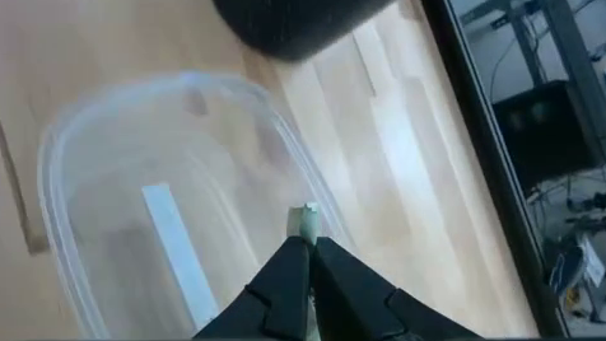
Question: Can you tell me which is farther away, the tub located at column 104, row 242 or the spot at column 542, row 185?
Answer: the spot at column 542, row 185

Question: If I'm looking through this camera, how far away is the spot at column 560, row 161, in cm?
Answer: 217.4 centimeters

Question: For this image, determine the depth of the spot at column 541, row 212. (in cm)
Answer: 251.9 centimeters

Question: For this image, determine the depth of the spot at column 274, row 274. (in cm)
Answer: 8.1 centimeters

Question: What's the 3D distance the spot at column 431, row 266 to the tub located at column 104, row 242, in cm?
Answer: 21.7 centimeters

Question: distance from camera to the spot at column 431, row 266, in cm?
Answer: 28.7 centimeters

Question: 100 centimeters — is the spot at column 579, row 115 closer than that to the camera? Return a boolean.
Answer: false

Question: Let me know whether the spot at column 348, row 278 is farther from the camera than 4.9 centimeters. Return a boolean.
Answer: true

